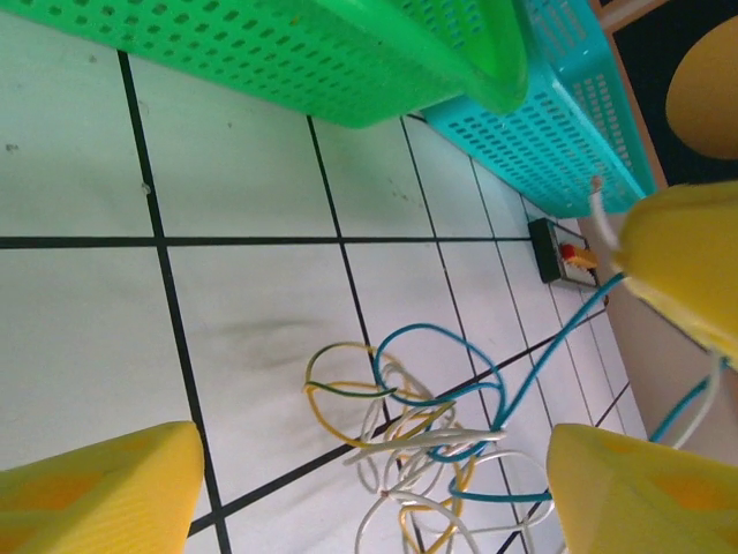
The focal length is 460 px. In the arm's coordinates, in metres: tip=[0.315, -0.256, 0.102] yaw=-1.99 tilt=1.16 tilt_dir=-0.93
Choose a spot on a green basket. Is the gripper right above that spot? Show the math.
Green basket: at (347, 62)
Going straight down, the gripper lands at: (164, 467)
Error right in the picture ≈ 0.013 m
Error up in the picture ≈ 0.152 m
Picture right, in the arm's axes = (cos(yaw), sin(yaw)) = (cos(-1.99), sin(-1.99)) = (-0.407, -0.913)
Picture up, in the arm's axes = (-sin(yaw), cos(yaw)) = (0.913, -0.407)
Move = error right × picture right + error up × picture up = 0.013 × (-0.407, -0.913) + 0.152 × (0.913, -0.407) = (0.133, -0.074) m
New position = tip + move = (0.315, -0.256) + (0.133, -0.074) = (0.448, -0.330) m
Distance to move = √(0.133² + (-0.074)²) = 0.152 m
Lined up (within 0.02 m)? 0.152 ≥ 0.02, so no
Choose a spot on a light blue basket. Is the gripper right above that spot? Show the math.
Light blue basket: at (572, 133)
Going straight down, the gripper lands at: (164, 467)
Error right in the picture ≈ 0.218 m
Error up in the picture ≈ 0.242 m
Picture right, in the arm's axes = (cos(yaw), sin(yaw)) = (cos(-1.99), sin(-1.99)) = (-0.407, -0.913)
Picture up, in the arm's axes = (-sin(yaw), cos(yaw)) = (0.913, -0.407)
Move = error right × picture right + error up × picture up = 0.218 × (-0.407, -0.913) + 0.242 × (0.913, -0.407) = (0.132, -0.298) m
New position = tip + move = (0.315, -0.256) + (0.132, -0.298) = (0.447, -0.554) m
Distance to move = √(0.132² + (-0.298)²) = 0.326 m
Lined up (within 0.02 m)? 0.326 ≥ 0.02, so no
